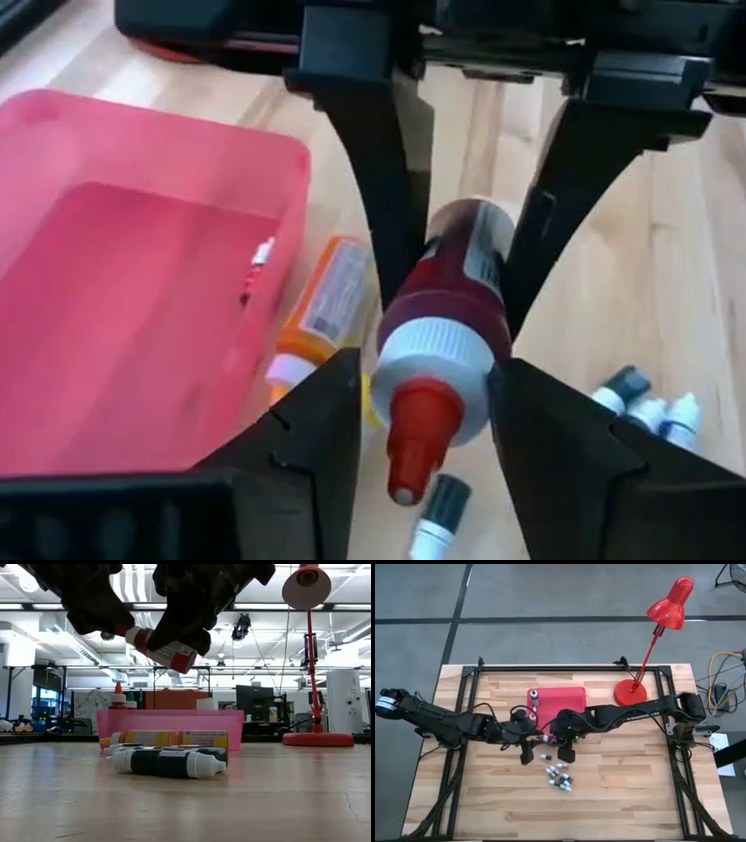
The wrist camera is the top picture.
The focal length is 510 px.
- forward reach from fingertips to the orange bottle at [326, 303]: 0.16 m
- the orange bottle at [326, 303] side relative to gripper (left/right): left
